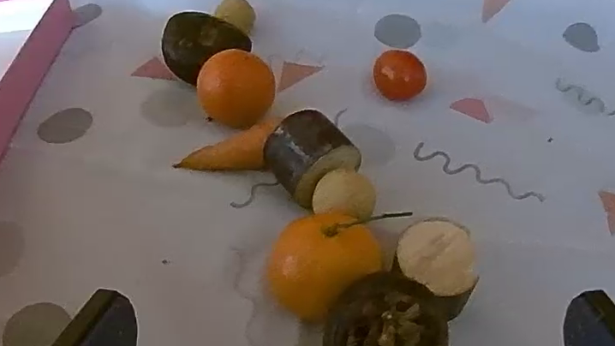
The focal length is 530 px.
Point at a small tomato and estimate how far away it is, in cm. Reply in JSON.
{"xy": [399, 74], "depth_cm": 28.6}
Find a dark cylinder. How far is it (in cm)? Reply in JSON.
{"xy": [311, 152], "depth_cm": 21.4}
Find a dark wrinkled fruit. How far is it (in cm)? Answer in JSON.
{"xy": [385, 339], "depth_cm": 15.3}
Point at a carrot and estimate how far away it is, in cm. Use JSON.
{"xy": [227, 152], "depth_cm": 23.7}
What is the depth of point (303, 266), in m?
0.17
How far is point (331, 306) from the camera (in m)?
0.17
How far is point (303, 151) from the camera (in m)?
0.21
